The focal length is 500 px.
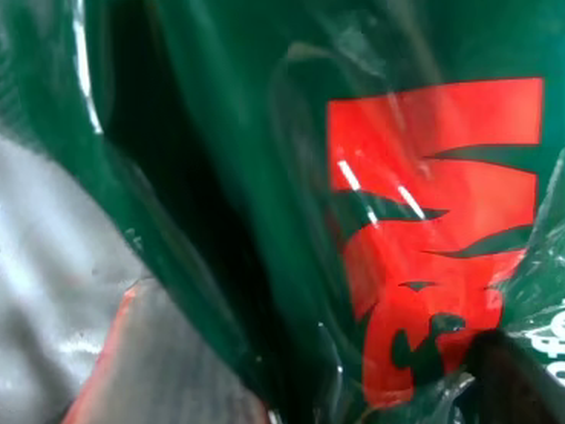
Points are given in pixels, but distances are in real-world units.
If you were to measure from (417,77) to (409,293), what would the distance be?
35mm

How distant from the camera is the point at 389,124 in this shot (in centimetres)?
7.5

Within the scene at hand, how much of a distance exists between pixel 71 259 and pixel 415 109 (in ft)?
0.20

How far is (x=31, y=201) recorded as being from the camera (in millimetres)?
82

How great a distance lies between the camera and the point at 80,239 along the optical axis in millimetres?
84

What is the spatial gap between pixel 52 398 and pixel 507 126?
0.10m

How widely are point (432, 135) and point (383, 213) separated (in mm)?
15

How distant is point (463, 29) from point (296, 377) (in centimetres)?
5.9

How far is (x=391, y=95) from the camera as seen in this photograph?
0.07 metres

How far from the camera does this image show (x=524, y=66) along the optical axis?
0.226ft

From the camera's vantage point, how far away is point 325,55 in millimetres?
71

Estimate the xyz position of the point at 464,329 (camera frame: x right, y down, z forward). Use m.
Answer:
(0.031, 0.020, 0.084)

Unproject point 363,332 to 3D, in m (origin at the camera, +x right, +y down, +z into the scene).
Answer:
(0.014, 0.020, 0.083)

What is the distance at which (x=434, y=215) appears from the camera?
79mm

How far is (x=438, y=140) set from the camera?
75 mm

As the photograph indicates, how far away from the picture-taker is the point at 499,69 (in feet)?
0.23

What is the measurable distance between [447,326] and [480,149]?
31mm

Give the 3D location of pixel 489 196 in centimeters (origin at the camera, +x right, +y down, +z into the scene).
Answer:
(3.3, -0.2, 7.7)
